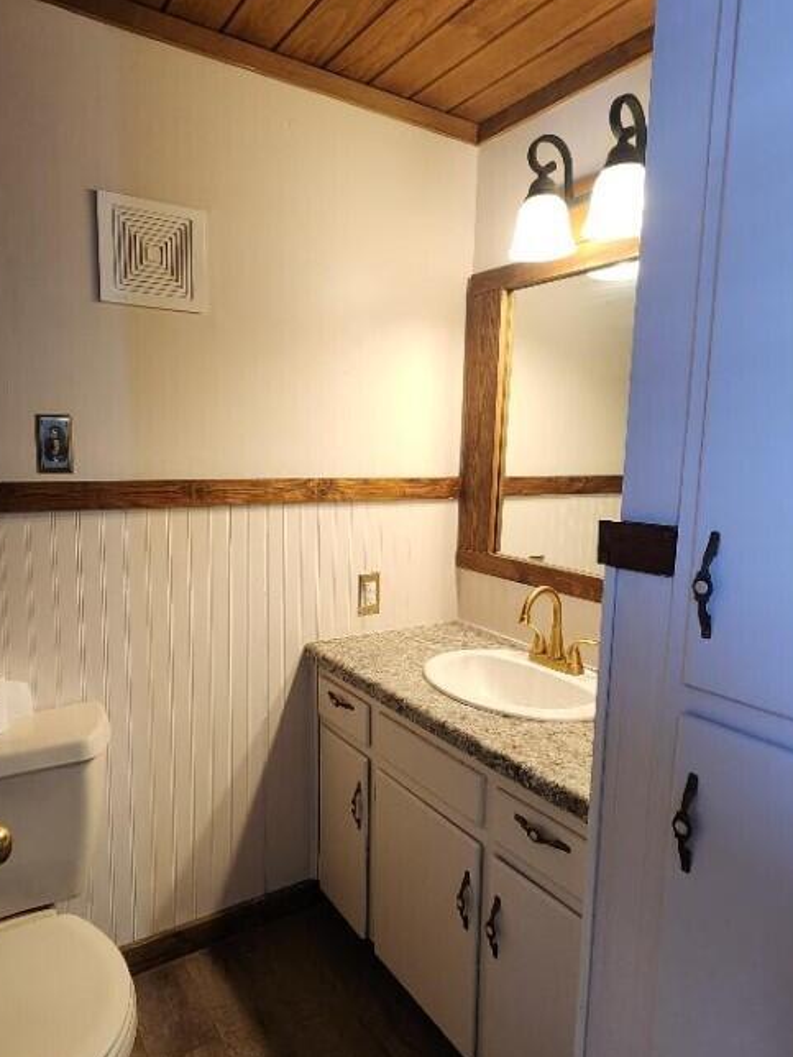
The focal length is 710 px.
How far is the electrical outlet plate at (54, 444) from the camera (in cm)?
156.6
